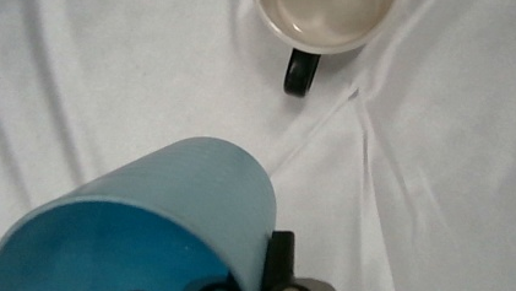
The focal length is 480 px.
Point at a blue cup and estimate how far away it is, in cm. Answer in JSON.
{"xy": [185, 215], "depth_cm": 12.2}
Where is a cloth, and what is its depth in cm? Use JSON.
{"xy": [477, 170], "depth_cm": 36.6}
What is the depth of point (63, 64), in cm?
39.2
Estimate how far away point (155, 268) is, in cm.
19.4
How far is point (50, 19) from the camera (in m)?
0.391
